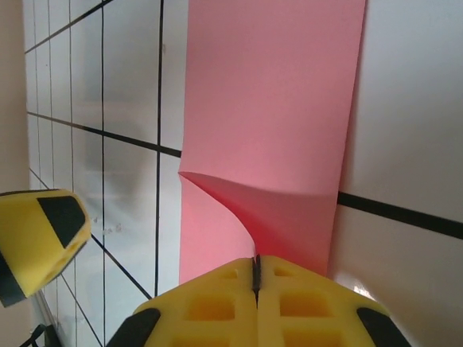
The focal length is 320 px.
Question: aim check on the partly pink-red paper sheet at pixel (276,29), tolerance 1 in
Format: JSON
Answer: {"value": false}

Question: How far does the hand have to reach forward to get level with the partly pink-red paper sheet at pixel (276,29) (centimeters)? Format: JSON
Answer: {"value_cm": 5.3}

